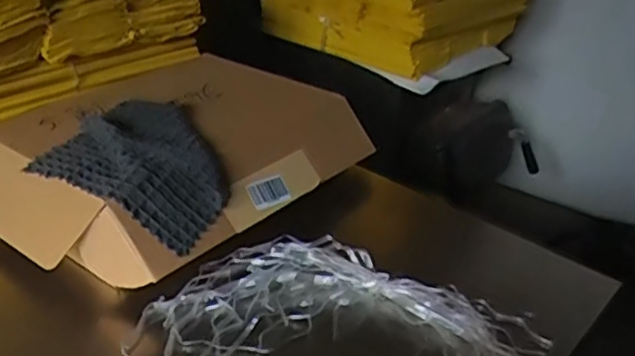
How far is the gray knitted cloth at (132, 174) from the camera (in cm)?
66.1
